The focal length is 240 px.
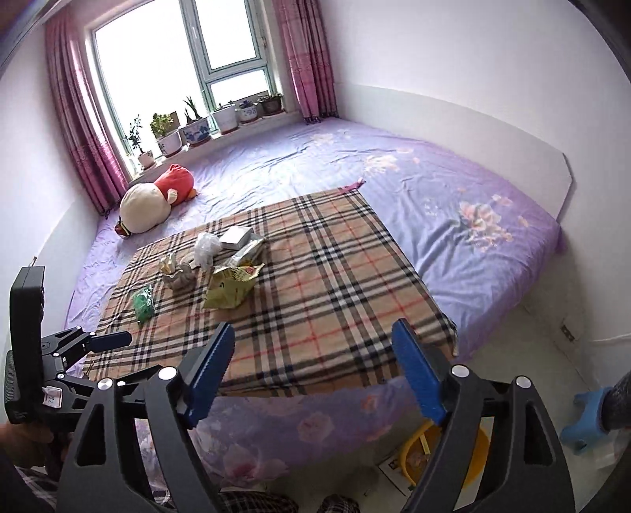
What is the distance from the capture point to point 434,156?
1045mm

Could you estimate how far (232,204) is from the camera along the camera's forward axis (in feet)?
3.550

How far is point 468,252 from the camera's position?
24.64 inches

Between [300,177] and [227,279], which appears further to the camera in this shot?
[300,177]

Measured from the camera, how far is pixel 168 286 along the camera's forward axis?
1.135ft

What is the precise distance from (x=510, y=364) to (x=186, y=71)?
275.6 centimetres

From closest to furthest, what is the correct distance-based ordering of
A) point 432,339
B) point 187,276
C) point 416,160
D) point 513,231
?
point 432,339 → point 187,276 → point 513,231 → point 416,160

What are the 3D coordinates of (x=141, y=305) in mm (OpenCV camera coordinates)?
(-295, 78, 331)

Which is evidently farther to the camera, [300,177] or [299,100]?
[299,100]

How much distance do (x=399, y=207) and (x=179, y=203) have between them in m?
1.143

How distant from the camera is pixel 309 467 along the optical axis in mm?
392

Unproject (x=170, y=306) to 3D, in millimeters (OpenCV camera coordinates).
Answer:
(-230, 75, 331)

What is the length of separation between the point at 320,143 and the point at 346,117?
1.684ft

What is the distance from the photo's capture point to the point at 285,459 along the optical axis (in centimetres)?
36.7

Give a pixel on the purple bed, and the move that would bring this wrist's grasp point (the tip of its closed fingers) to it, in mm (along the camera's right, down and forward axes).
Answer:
(453, 189), offset (568, -324, 726)

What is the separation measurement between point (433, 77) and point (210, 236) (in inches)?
49.97

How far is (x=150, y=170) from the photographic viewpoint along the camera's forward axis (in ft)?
4.839

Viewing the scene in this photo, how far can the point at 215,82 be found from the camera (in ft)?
4.729
